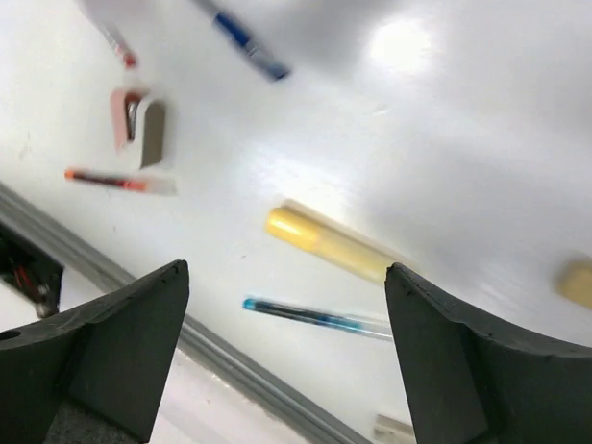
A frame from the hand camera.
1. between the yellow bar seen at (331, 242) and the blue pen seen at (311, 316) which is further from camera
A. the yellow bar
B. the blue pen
B
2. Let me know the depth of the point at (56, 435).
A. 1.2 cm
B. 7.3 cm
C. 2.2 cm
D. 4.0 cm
B
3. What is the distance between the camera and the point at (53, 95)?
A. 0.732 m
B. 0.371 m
B
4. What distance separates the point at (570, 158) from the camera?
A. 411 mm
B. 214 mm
B
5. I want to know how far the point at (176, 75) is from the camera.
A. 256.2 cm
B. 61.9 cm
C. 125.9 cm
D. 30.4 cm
D
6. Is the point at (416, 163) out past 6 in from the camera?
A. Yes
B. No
A
